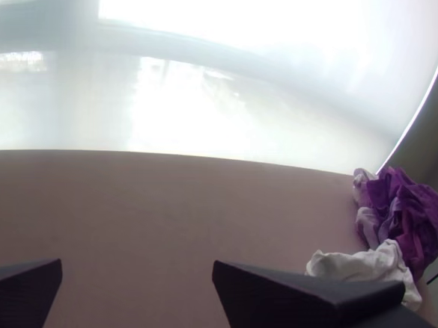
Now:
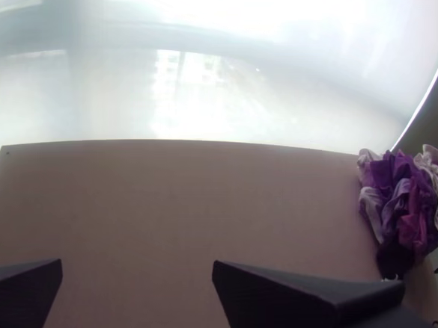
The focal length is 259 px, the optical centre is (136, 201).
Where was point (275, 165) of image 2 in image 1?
[270, 182]
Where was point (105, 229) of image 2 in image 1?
[90, 248]
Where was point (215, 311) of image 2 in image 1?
out of view
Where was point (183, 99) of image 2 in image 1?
[172, 112]
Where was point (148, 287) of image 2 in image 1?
[141, 315]
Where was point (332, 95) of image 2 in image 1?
[321, 113]
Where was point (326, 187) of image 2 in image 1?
[319, 205]
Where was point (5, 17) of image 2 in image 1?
out of view
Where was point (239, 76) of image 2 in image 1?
[231, 90]
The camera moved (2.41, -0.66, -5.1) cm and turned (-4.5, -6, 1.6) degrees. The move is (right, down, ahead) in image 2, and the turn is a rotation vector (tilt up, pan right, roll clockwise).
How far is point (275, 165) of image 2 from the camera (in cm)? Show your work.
Match in image 1: (270, 182)
Lens distortion: too large to triangulate
Depth ≈ 52.1 cm
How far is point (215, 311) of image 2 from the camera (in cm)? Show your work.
Match in image 1: out of view, so can't triangulate
Depth ≈ 33.8 cm
